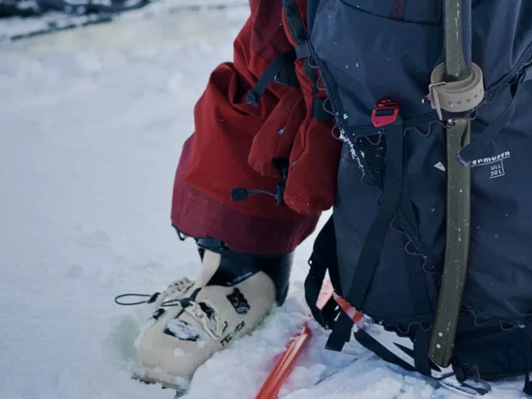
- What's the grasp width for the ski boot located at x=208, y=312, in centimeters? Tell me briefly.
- The ski boot located at x=208, y=312 is approximately 9.1 centimeters in width.
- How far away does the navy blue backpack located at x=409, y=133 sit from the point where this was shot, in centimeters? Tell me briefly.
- The navy blue backpack located at x=409, y=133 has a depth from the camera of 163.0 centimeters.
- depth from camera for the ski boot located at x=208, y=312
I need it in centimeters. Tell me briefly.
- The estimated depth of the ski boot located at x=208, y=312 from the camera is 178.5 centimeters.
